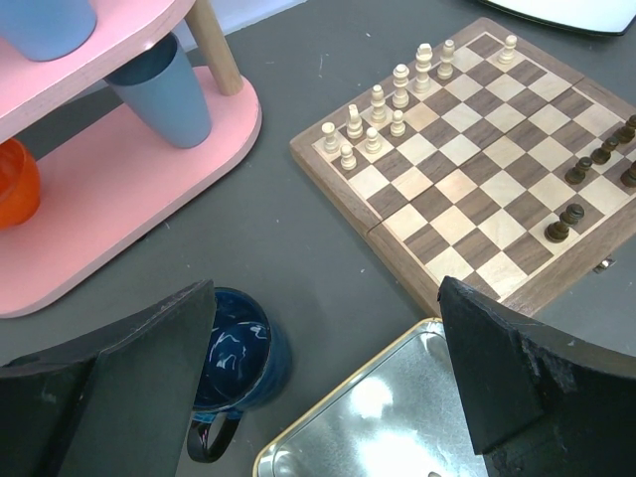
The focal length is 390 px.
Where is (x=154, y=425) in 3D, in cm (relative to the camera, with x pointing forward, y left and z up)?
(9.9, 4.3, -4.8)

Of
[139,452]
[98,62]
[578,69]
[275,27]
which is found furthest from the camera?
[275,27]

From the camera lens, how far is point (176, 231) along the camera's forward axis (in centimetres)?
42.8

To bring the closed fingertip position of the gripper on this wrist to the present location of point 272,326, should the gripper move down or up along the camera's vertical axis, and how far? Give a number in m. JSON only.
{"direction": "down", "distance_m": 0.047}

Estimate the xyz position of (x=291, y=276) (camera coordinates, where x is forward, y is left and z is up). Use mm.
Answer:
(385, 31, -37)

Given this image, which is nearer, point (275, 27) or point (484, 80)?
point (484, 80)

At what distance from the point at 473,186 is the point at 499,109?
99 mm

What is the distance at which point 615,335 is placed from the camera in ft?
1.044

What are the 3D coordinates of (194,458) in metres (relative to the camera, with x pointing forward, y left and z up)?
(0.263, 0.088, -0.150)

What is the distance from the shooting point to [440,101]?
0.417 meters

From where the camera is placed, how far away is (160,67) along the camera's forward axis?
1.132 feet

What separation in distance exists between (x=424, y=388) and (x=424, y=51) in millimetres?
317

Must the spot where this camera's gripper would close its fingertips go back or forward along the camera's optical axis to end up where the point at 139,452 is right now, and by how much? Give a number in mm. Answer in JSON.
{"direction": "back", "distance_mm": 58}

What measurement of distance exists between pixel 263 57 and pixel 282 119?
0.120m

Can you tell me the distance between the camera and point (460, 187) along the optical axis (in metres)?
0.369

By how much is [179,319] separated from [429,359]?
0.261 m

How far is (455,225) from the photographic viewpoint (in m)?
0.354

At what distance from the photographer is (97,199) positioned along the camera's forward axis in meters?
0.429

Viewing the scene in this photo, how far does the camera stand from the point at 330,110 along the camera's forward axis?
46.8 cm

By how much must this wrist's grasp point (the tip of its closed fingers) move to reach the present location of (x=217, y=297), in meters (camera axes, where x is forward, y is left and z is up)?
(0.147, 0.082, -0.026)

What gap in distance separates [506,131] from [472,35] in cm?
14.7

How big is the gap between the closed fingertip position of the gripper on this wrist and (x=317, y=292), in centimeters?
22.7

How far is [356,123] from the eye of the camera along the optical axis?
0.398 meters

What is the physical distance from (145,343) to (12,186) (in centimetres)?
41.4

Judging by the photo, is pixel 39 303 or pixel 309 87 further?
pixel 309 87

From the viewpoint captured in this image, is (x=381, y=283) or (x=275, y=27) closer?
(x=381, y=283)

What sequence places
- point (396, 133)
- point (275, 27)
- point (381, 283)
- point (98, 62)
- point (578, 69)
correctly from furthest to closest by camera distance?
point (275, 27)
point (578, 69)
point (396, 133)
point (381, 283)
point (98, 62)
